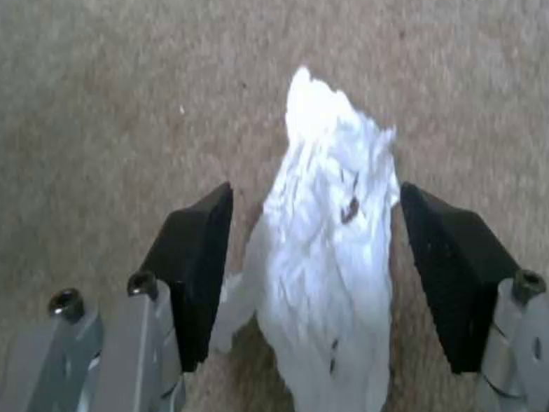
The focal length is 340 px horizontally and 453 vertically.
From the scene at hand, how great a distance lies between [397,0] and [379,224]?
9.5cm

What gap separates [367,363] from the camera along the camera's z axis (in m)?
0.108

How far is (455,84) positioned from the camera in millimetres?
152

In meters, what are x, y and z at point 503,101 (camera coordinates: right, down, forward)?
(0.103, -0.035, 0.148)

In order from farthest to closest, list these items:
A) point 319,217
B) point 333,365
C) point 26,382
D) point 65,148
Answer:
point 65,148, point 319,217, point 333,365, point 26,382

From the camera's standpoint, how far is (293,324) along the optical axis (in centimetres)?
11.1

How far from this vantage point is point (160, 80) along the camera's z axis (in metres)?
0.164

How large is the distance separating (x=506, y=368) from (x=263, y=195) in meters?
0.095

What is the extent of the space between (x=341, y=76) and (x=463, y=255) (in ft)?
0.302

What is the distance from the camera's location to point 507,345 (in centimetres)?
7.6

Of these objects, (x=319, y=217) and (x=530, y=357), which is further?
(x=319, y=217)

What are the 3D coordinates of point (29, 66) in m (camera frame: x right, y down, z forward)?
(-0.120, -0.051, 0.171)

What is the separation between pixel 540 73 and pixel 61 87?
22.5cm

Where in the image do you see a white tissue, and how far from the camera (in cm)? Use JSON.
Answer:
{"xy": [328, 249], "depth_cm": 12.0}

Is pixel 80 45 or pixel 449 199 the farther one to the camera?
pixel 80 45

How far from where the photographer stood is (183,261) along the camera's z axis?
0.088 meters

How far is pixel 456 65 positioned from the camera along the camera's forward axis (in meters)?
0.155

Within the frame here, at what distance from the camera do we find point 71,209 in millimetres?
148
